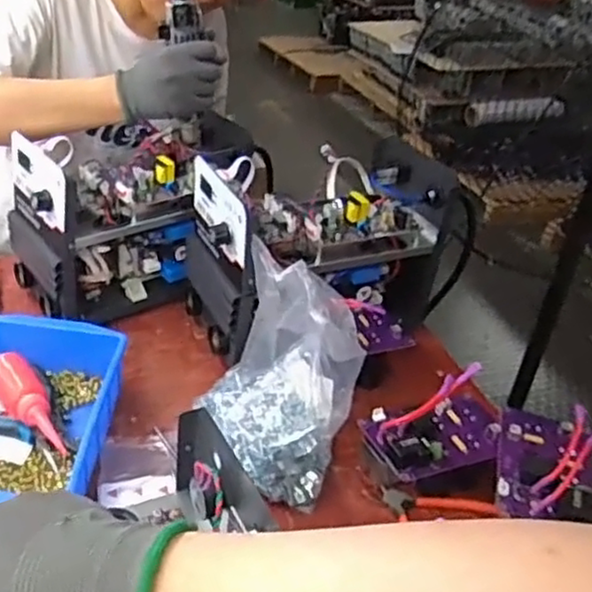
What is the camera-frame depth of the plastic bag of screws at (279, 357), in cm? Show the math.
Opposite edges: (324, 281), (254, 485)
Physical span across the view ≈ 21.4 cm
Span in the image = √((324 − 254)² + (485 − 281)²) = 216 px
Focal length ≈ 680 px
Distance = focal length × physical span ÷ span in the image = 680 × 21.4 ÷ 216 = 67.4 cm
